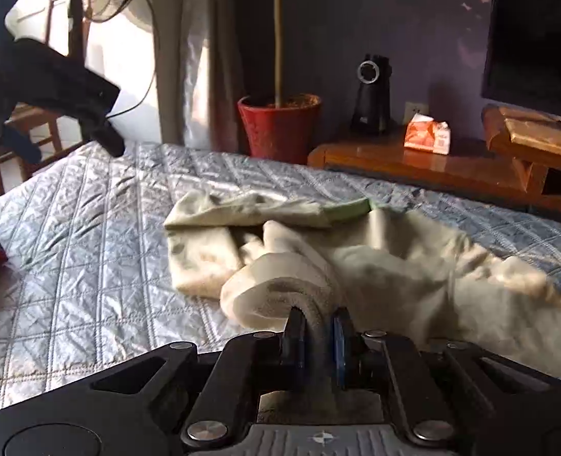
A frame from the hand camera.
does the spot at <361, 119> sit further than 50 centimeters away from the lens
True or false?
true
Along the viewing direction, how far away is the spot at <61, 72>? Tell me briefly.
Relative to the camera, the spot at <61, 72> sits at a depth of 18.4 centimeters.
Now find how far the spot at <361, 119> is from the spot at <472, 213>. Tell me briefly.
The straight-line distance between the spot at <472, 213> and the spot at <361, 119> is 72.5 centimeters.
